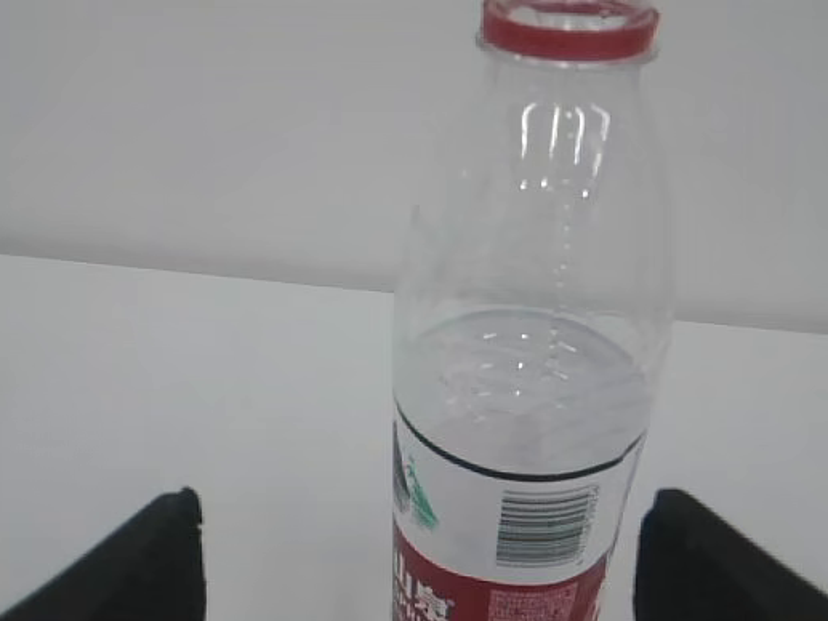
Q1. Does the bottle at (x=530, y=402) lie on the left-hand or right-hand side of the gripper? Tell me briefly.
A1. It's right for the bottle at (x=530, y=402).

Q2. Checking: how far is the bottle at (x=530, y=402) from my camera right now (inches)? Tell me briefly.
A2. That's 6.5 inches.

